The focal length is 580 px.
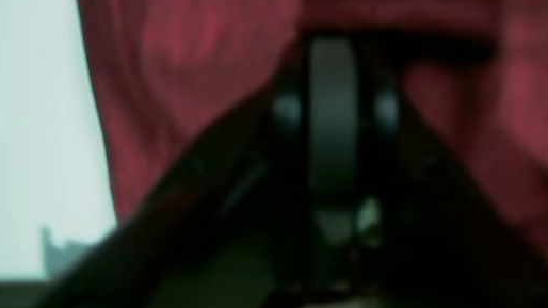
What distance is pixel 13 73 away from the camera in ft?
0.563

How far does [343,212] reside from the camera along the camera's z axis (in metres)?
0.099

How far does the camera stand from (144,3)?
0.148m

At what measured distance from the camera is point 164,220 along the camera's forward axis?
7.6 centimetres

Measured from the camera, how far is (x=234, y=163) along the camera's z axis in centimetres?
8.7

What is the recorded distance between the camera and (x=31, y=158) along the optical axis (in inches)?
6.84

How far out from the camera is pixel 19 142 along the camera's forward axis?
0.175 m

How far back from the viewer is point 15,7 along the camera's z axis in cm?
16.8
